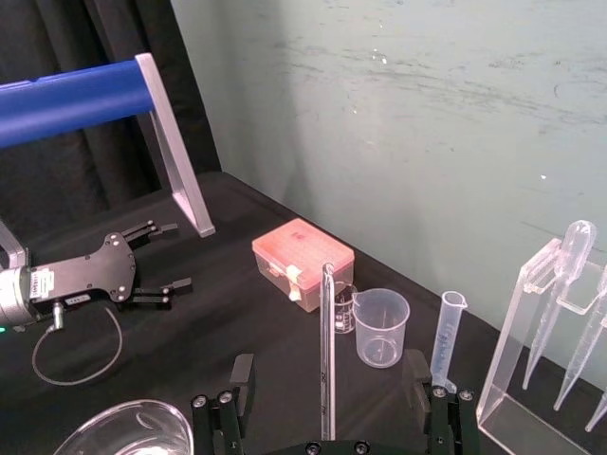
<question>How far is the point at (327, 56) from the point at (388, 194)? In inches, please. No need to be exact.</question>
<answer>13</answer>
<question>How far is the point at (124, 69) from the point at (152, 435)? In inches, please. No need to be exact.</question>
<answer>18</answer>
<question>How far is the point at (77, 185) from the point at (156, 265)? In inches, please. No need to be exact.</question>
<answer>26</answer>
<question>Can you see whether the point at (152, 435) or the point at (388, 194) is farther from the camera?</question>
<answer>point at (388, 194)</answer>
